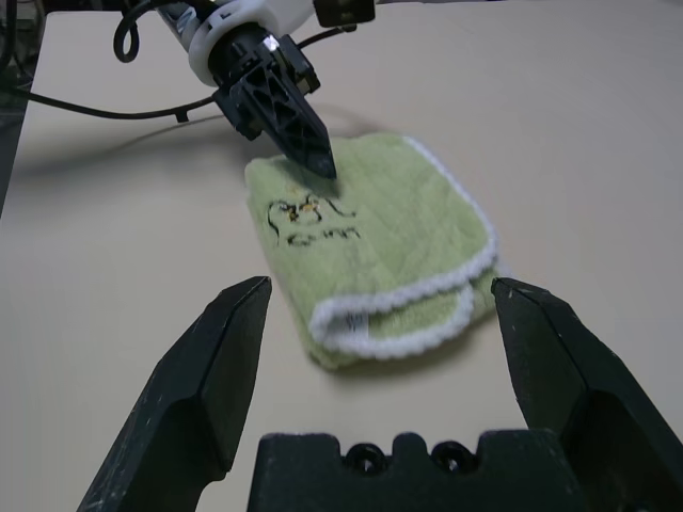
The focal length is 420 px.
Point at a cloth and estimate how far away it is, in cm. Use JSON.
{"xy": [380, 253], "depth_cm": 25.7}
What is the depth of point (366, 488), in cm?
5.8
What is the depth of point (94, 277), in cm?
24.8
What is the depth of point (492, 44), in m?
0.630
